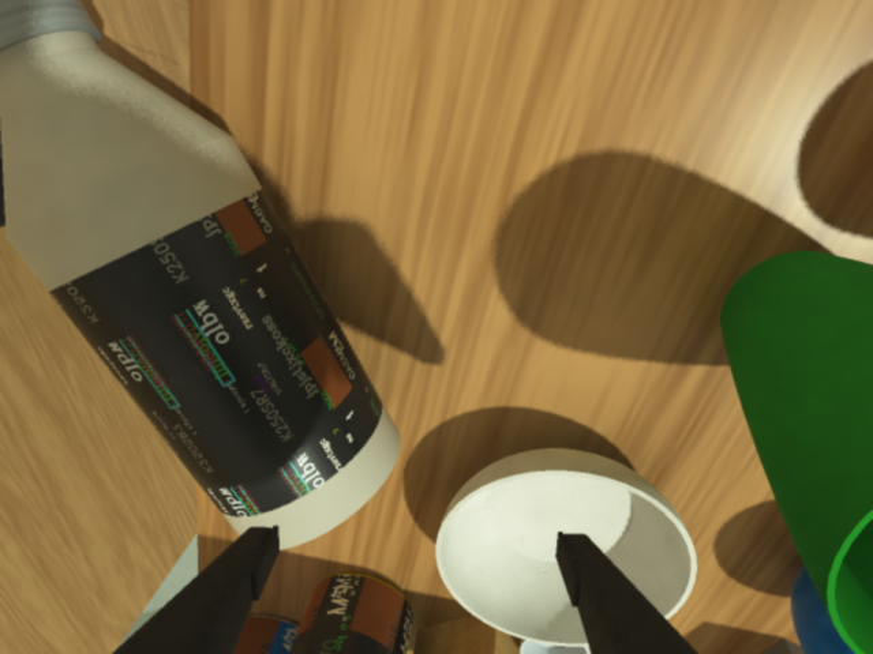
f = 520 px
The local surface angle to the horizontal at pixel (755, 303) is 80°.
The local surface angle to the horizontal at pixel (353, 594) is 90°.
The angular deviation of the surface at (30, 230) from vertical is 82°.
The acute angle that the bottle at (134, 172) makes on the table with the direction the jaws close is 64°.
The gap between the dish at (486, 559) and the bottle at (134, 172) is 3.0cm.
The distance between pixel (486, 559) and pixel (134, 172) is 19.7cm.
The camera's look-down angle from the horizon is 61°.
